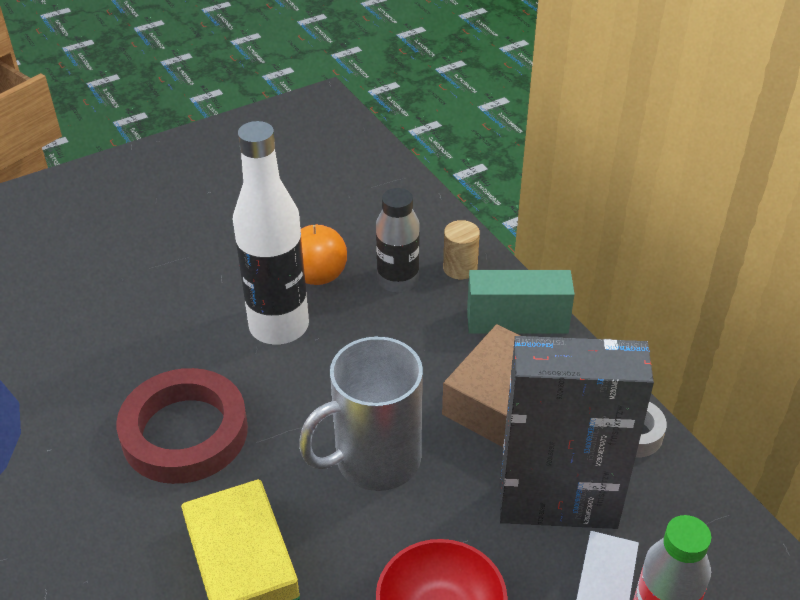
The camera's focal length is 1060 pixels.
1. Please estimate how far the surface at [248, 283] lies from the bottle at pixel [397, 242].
154 mm
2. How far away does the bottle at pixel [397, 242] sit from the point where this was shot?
1043 mm
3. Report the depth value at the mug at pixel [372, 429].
856 mm
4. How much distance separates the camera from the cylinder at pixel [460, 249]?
1075 mm
